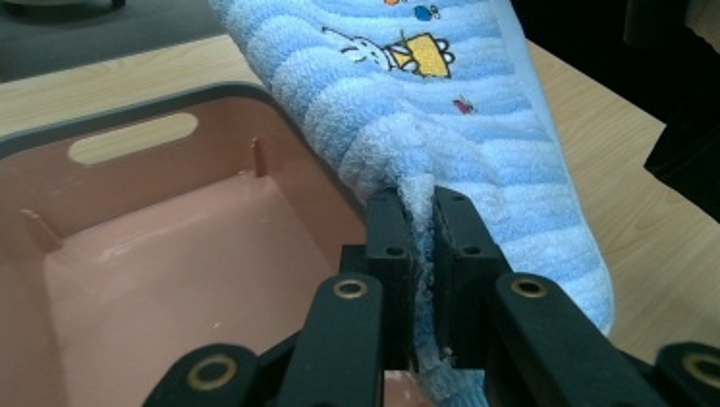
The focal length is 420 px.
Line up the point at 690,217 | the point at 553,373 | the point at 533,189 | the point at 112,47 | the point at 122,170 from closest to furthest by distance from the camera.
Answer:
the point at 553,373 → the point at 533,189 → the point at 122,170 → the point at 690,217 → the point at 112,47

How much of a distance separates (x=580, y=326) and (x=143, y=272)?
11.94 inches

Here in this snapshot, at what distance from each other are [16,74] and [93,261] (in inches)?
56.50

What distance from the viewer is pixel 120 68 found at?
0.46 meters

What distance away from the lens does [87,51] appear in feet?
4.73

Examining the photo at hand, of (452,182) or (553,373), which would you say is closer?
(553,373)

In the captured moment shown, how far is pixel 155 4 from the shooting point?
168.0 centimetres

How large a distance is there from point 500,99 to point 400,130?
0.258 feet

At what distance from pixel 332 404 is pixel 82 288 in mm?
303

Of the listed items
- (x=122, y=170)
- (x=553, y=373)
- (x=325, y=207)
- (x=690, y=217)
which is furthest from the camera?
(x=690, y=217)

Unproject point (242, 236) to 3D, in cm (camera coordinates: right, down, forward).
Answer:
(-9.0, 2.5, 32.5)

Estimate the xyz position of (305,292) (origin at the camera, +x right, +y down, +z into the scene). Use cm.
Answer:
(-3.8, 6.3, 29.8)

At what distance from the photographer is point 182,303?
0.29 m

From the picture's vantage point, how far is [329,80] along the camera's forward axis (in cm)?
12.8

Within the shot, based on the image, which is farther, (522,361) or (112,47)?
(112,47)

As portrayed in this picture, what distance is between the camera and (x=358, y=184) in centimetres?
12.3

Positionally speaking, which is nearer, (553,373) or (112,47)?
(553,373)

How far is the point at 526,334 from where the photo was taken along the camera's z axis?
0.195 feet

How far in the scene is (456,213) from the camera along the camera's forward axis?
0.309 ft

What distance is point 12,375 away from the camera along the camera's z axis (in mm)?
205

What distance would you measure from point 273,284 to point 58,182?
0.522ft

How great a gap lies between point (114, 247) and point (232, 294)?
0.10m

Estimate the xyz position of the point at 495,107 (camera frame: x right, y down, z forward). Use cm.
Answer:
(5.6, -4.0, 17.0)
